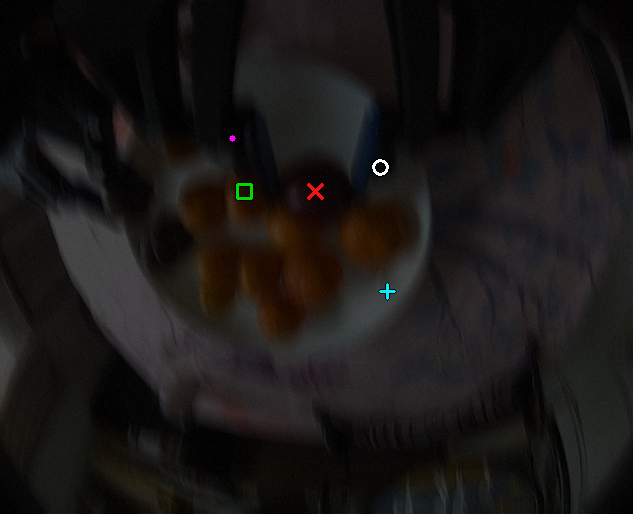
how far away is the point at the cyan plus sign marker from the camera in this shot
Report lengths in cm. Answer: Approximately 18.4 cm.
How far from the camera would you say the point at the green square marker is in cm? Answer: Approximately 14.3 cm.
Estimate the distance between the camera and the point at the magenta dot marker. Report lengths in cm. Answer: Approximately 7.0 cm.
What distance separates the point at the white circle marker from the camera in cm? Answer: Approximately 8.4 cm.
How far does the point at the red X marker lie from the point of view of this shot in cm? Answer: Approximately 10.7 cm.
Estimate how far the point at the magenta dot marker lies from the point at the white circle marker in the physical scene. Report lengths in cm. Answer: Approximately 5.4 cm.
